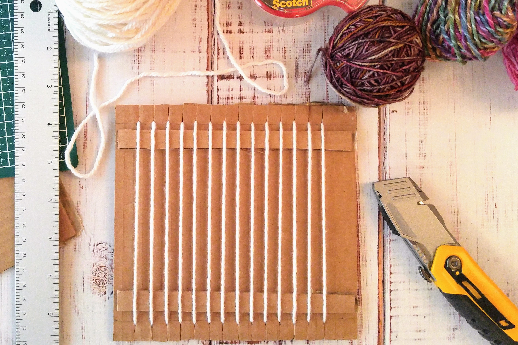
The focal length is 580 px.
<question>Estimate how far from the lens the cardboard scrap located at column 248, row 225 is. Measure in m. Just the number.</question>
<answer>0.395</answer>
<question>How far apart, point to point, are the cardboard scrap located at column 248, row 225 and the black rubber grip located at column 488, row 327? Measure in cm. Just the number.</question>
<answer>17.0</answer>
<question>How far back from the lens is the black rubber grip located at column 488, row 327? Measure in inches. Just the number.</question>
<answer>14.8</answer>
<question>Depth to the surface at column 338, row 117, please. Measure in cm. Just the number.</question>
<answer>39.6</answer>
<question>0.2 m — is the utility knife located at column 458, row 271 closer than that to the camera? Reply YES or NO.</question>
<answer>NO</answer>
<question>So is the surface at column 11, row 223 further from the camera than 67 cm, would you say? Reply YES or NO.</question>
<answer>NO</answer>
